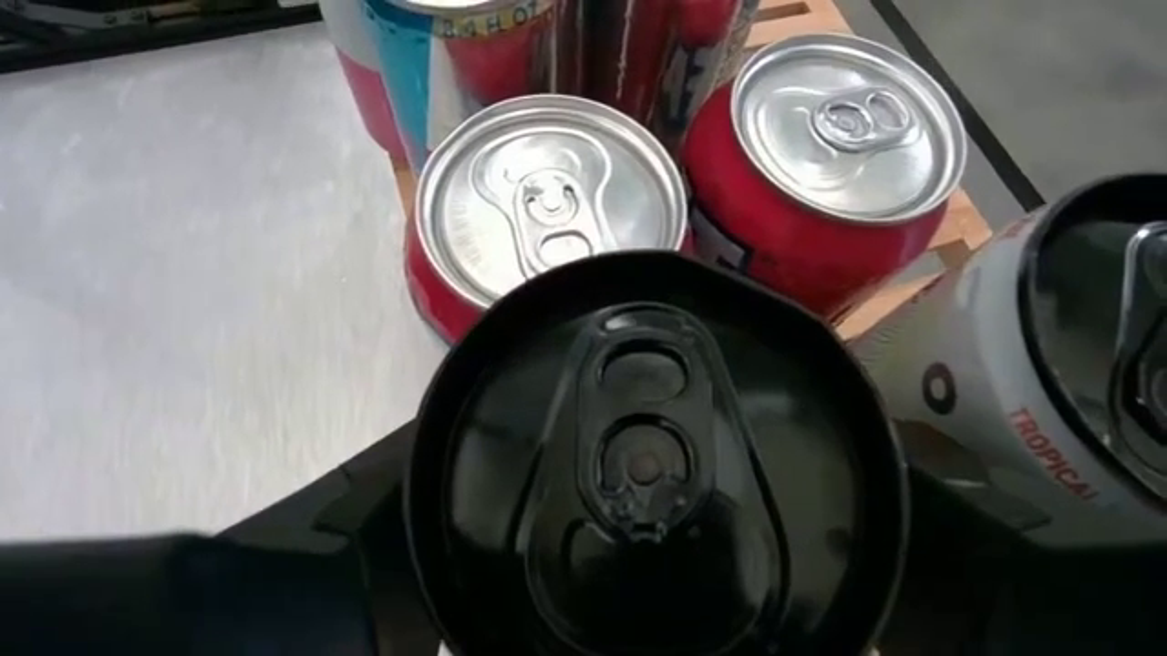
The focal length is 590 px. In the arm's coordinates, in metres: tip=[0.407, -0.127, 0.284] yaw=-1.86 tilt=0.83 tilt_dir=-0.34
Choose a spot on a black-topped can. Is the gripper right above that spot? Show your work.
Black-topped can: pixel (653, 456)
Going straight down, the gripper lands at: (639, 427)
Offset right in the image ≈ -0.004 m
Offset up in the image ≈ -0.015 m
Image right, in the arm's axes = (cos(yaw), sin(yaw)) = (cos(-1.86), sin(-1.86)) = (-0.285, -0.958)
Image up, in the arm's axes = (-sin(yaw), cos(yaw)) = (0.958, -0.285)
Move = offset right * image right + offset up * image up = -0.004 * (-0.285, -0.958) + (-0.015) * (0.958, -0.285) = (-0.013, 0.008) m
Target = tip + move = (0.407, -0.127) + (-0.013, 0.008) = (0.394, -0.119) m
Length of the move = sqrt((-0.013)^2 + 0.008^2) = 0.015 m
Lined up (within 0.02 m)? 0.015 < 0.02, so yes
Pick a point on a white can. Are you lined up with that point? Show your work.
White can: pixel (1076, 383)
Going straight down, the gripper lands at: (639, 427)
Offset right in the image ≈ 0.054 m
Offset up in the image ≈ -0.004 m
Image right, in the arm's axes = (cos(yaw), sin(yaw)) = (cos(-1.86), sin(-1.86)) = (-0.285, -0.958)
Image up, in the arm's axes = (-sin(yaw), cos(yaw)) = (0.958, -0.285)
Move = offset right * image right + offset up * image up = 0.054 * (-0.285, -0.958) + (-0.004) * (0.958, -0.285) = (-0.019, -0.051) m
Target = tip + move = (0.407, -0.127) + (-0.019, -0.051) = (0.388, -0.178) m
Length of the move = sqrt((-0.019)^2 + (-0.051)^2) = 0.054 m
Lined up (within 0.02 m)? 0.054 >= 0.02, so no
